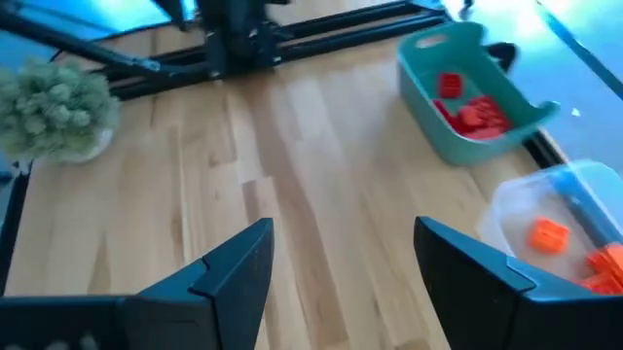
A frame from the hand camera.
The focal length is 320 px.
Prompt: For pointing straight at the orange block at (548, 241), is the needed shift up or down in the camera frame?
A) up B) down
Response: B

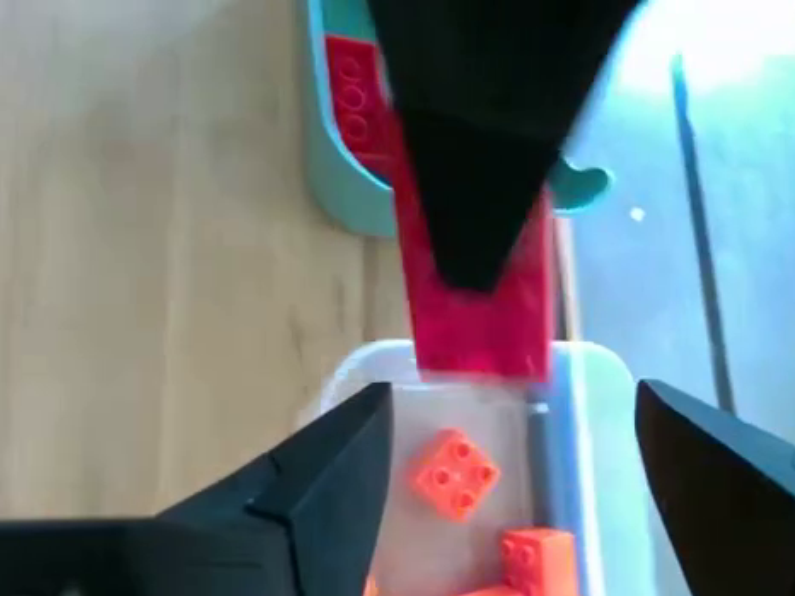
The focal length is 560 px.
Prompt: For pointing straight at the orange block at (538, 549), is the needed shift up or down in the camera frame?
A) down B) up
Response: A

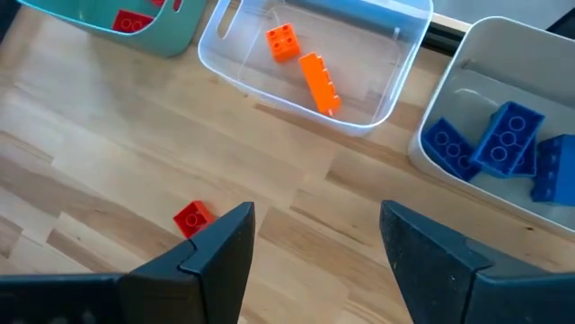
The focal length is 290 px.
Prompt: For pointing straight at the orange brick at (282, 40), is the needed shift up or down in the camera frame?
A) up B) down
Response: A

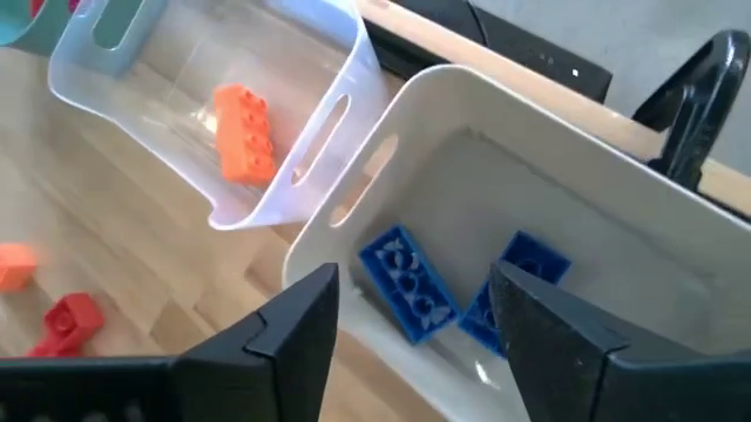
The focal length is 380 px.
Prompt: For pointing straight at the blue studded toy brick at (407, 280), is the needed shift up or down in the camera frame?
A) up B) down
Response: B

